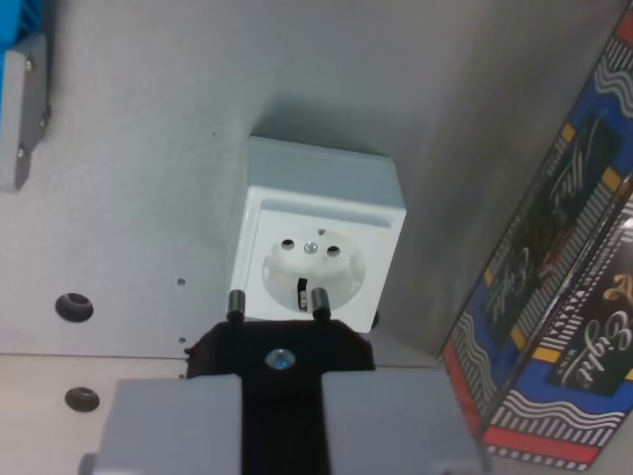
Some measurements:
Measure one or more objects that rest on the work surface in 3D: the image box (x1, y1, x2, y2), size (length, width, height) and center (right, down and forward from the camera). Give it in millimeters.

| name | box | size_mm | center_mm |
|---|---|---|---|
| white power socket | [230, 137, 406, 332] | [60, 59, 50] | [-2, -4, 291] |

